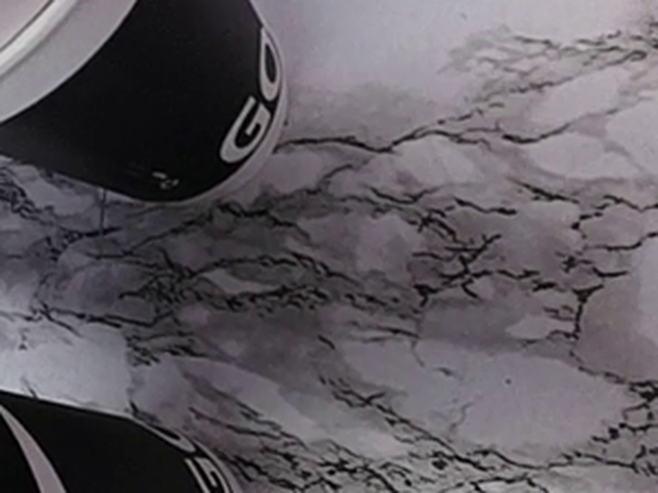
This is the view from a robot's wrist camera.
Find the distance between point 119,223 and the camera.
231 mm
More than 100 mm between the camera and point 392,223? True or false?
true
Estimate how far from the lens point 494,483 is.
181 mm
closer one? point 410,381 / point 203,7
point 203,7
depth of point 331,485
193 mm
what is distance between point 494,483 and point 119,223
136 mm
